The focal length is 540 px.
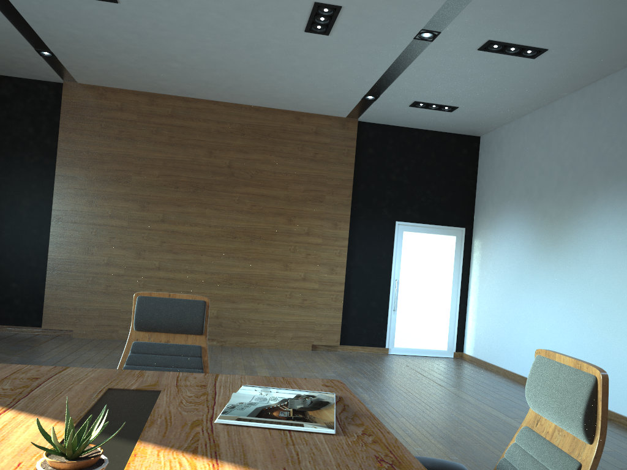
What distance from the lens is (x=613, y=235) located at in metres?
5.75

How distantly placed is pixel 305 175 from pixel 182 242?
7.05ft

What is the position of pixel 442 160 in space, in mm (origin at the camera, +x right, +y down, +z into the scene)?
(2128, -1652, 8956)

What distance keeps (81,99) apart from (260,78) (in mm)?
2834

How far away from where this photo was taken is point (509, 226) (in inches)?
310

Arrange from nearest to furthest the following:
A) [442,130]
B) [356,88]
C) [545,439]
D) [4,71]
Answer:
[545,439] → [356,88] → [4,71] → [442,130]

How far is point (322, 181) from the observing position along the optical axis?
28.0 ft

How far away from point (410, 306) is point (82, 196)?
535cm

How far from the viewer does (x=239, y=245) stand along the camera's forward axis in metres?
8.32

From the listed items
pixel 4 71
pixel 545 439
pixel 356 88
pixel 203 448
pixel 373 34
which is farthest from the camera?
pixel 4 71

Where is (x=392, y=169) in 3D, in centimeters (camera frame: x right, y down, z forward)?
(128, -147, 881)

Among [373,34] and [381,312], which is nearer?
[373,34]

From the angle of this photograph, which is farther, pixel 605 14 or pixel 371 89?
pixel 371 89

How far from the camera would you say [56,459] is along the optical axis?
117 centimetres

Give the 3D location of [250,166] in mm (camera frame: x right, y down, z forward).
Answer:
(-974, -1435, 8338)

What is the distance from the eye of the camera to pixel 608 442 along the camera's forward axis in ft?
15.6

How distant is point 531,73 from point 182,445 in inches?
239

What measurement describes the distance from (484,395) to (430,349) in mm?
2641

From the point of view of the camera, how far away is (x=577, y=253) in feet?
20.7

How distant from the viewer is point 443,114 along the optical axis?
8.01m

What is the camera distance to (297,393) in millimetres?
2180

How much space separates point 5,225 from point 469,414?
6821 mm

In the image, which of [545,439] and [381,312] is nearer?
[545,439]
